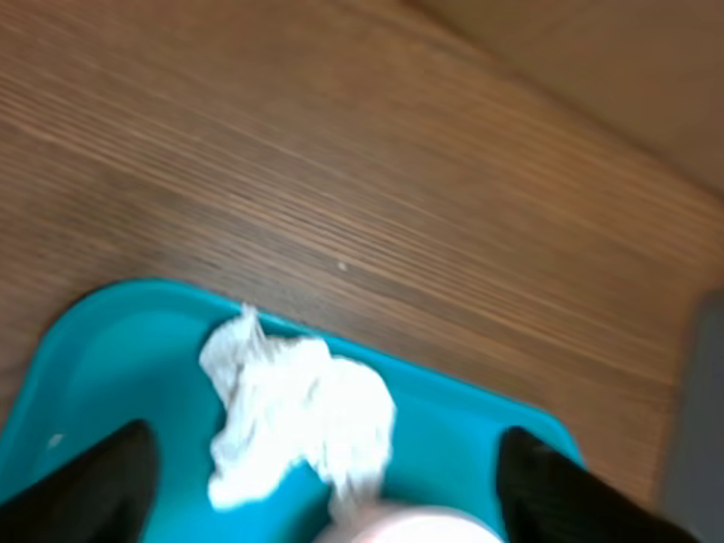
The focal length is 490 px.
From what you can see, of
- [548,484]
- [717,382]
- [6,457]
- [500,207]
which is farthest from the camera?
[717,382]

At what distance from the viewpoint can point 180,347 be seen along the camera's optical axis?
227mm

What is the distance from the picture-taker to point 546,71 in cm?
31.5

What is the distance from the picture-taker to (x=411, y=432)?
273mm

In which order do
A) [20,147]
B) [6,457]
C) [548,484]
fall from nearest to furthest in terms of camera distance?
1. [548,484]
2. [6,457]
3. [20,147]

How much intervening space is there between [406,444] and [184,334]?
0.134 meters

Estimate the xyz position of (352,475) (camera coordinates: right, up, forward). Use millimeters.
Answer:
(-5, -103, 245)

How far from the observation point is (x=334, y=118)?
27.2 centimetres

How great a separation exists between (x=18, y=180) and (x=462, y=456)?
0.268m

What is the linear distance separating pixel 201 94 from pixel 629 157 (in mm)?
297

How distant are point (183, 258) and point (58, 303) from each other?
5.8 cm

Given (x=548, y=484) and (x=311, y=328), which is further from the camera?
(x=311, y=328)

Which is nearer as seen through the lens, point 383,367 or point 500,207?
point 383,367

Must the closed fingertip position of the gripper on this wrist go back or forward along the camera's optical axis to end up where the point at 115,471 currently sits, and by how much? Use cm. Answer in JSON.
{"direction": "back", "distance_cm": 2.1}

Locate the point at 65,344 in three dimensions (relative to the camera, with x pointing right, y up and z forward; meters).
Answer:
(-0.126, -0.031, 0.199)

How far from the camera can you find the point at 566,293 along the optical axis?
330 mm

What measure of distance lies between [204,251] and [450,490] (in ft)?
0.624

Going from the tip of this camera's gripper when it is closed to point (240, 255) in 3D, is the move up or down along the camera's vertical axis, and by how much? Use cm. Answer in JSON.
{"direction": "up", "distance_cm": 4.2}

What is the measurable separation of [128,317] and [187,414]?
0.053 meters

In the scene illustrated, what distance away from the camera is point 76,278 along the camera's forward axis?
0.701 ft

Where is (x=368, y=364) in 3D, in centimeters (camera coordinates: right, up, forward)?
(0.3, -4.9, 25.7)

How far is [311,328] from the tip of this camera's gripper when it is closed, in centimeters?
15.0

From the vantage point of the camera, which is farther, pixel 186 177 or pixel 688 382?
pixel 688 382

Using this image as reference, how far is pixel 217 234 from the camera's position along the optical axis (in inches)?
9.51

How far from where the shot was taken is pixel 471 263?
302 millimetres

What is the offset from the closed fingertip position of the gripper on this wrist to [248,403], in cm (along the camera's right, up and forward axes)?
(-4.5, -2.6, 12.6)

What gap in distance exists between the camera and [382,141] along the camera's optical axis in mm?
283
